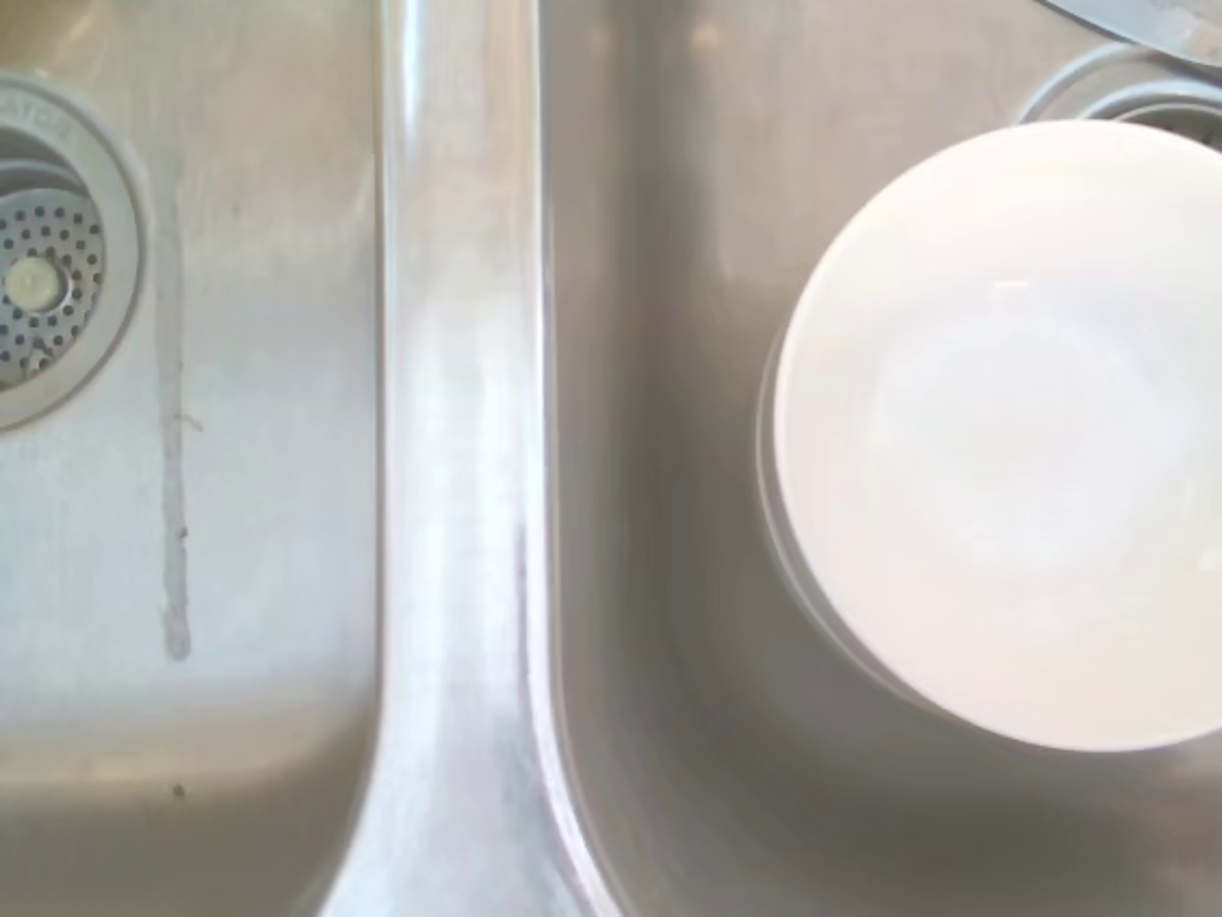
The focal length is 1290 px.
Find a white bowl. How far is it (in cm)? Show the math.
Location: (1080, 406)
Opposite edges: (1078, 122), (1078, 748)
Size in the image = 748 − 122 = 626 px
True size ≈ 15.6 cm
Distance from the camera = focal length × true size / size in the image = 1290 × 15.6 / 626 = 32.1 cm
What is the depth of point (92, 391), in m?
0.426
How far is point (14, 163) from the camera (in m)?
0.433
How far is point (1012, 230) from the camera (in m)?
0.339
